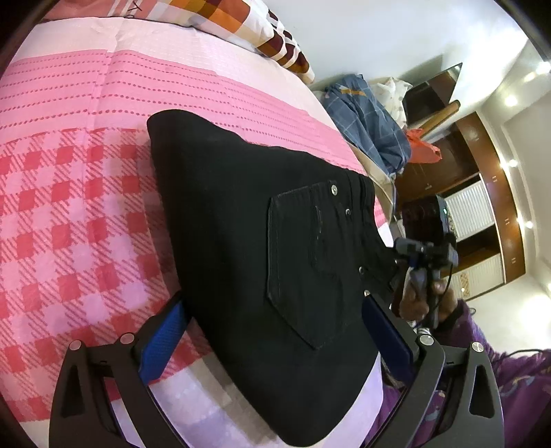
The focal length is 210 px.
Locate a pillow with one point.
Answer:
[224,20]

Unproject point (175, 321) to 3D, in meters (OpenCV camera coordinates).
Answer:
(-0.049, 0.043, 0.087)

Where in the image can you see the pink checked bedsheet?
[69, 214]

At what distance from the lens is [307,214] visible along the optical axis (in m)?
0.15

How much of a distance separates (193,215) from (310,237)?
0.276ft

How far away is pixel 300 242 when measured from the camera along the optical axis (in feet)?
0.46

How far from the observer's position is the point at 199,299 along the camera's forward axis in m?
0.10

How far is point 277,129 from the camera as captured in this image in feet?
0.89

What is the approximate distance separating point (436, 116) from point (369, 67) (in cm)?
144.5

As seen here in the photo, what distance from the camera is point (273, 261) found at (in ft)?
0.39

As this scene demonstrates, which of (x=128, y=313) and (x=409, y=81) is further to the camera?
(x=409, y=81)

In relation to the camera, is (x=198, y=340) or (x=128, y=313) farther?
(x=198, y=340)

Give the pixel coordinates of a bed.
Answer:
[79,192]

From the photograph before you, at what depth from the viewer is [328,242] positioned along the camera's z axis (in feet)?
0.55

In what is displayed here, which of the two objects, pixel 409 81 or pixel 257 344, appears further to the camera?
pixel 409 81

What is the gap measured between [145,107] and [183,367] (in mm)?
193

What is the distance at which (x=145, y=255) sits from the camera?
4.00 inches

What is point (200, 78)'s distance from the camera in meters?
0.19

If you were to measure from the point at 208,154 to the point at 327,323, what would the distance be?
134 mm

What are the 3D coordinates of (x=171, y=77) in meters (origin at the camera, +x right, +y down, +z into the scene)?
(-0.112, -0.166, 0.160)
